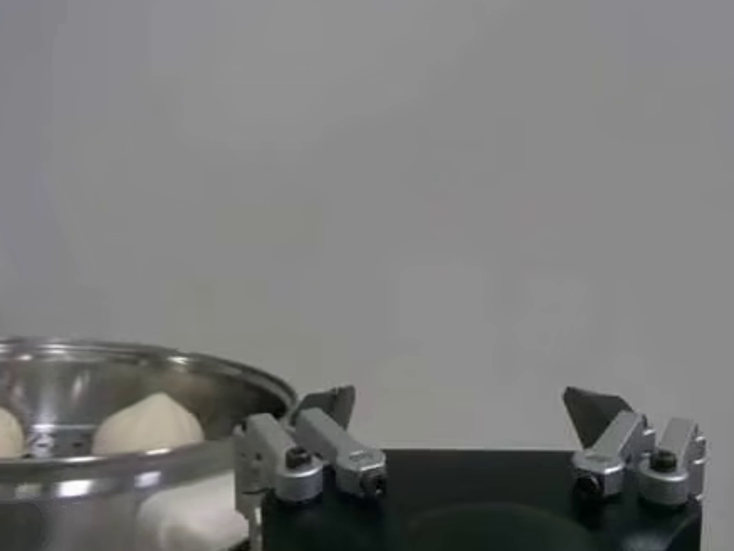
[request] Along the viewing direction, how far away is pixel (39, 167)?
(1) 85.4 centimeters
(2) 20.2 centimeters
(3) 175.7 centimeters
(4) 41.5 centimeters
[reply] 1
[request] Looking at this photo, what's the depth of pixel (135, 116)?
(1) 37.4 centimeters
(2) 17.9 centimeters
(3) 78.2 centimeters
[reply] 3
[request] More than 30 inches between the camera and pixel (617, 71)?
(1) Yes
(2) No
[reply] 2
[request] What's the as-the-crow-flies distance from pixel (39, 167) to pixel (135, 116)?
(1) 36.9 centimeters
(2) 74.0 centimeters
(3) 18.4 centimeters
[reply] 3
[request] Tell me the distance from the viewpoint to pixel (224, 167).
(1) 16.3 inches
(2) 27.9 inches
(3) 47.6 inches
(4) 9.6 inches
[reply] 2
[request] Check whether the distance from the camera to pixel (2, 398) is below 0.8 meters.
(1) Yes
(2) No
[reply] 1
